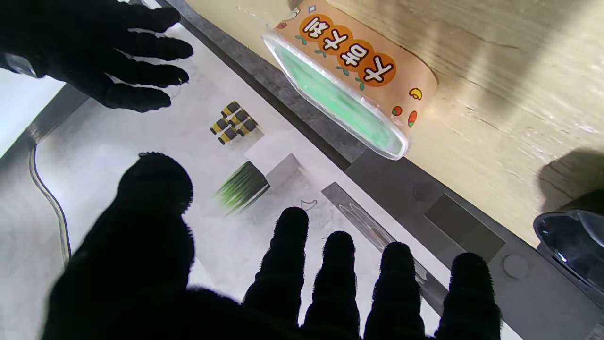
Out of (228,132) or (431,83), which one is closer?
(431,83)

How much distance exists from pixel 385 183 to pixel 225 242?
36.5 centimetres

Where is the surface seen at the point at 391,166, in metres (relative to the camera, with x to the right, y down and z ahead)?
(0.168, -0.010, 0.524)

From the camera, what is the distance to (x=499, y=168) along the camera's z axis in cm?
22.7

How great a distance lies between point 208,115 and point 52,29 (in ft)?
1.539

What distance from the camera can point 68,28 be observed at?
0.223 meters

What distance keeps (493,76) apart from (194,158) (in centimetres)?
64.9

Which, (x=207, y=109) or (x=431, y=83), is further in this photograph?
(x=207, y=109)

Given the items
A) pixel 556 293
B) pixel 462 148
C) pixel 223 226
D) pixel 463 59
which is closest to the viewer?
pixel 463 59

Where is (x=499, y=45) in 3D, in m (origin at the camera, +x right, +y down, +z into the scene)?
(0.095, -0.063, 0.127)

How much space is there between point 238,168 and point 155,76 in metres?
0.375

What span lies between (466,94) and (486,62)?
0.036m

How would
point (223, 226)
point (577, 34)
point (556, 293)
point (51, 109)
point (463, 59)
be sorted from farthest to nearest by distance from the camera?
point (51, 109) → point (223, 226) → point (556, 293) → point (463, 59) → point (577, 34)

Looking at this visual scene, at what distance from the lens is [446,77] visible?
0.176 metres

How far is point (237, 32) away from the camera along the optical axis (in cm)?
46.8

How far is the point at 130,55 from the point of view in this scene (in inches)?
9.88

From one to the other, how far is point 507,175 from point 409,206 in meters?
0.272

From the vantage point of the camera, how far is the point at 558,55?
110 millimetres

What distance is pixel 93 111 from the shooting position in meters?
0.820

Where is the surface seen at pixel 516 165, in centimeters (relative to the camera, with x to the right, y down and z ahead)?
(16.4, -0.5, 20.3)

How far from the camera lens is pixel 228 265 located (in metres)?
0.554

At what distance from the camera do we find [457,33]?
0.457 feet

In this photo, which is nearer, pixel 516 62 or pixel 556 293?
pixel 516 62
